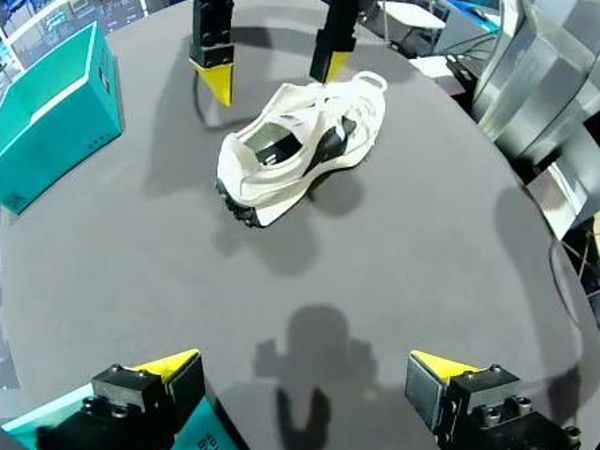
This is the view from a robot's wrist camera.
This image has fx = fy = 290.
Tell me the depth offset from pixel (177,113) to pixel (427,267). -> -103 mm
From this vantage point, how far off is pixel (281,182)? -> 322 mm
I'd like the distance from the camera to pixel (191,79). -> 484 mm
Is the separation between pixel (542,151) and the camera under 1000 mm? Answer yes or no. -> yes
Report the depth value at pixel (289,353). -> 297 mm
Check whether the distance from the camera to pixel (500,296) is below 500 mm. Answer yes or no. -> yes
